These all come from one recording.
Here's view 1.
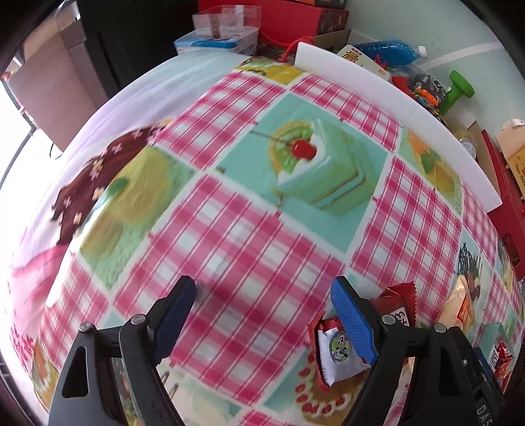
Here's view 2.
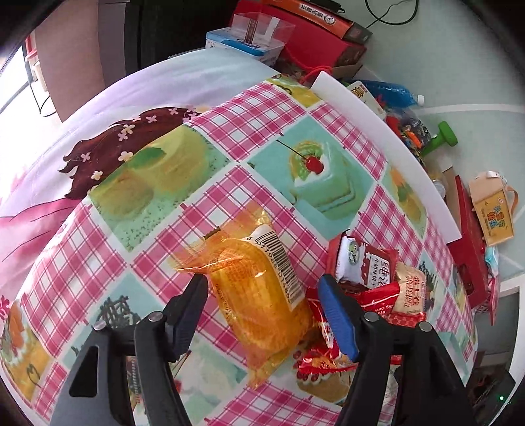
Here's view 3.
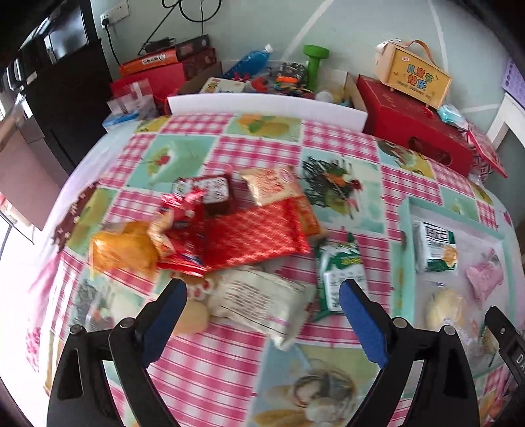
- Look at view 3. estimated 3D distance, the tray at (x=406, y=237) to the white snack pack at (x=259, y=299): 17.9 centimetres.
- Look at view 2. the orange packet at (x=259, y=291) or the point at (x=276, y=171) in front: The orange packet at (x=259, y=291).
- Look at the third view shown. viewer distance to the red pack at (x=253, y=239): 18.1 centimetres.
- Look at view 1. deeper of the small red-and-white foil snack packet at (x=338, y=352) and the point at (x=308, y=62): The point at (x=308, y=62).
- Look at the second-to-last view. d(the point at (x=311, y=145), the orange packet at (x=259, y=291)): 16.7 centimetres.
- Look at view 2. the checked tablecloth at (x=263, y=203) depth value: 16.8 centimetres.
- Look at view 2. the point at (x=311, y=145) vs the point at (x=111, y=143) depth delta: 6.7 centimetres.
